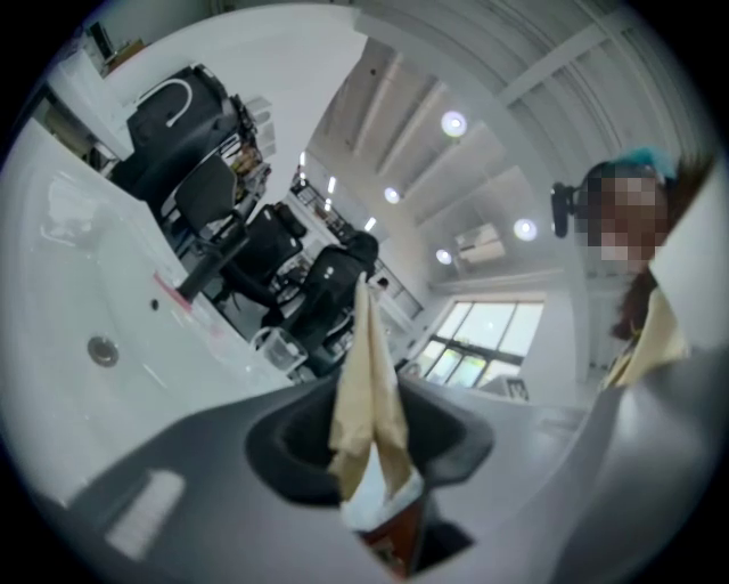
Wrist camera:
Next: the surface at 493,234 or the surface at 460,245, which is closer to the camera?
the surface at 493,234

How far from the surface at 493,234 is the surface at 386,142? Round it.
The distance is about 4.4 metres.

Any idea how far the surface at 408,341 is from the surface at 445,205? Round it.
Roughly 4.8 metres.

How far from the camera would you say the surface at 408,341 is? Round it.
About 5.7 metres from the camera.

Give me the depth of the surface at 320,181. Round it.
It's about 5.7 metres away.

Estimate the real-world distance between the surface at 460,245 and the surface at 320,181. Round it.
5.5 metres or so.

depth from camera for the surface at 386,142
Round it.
Close to 4.5 metres.

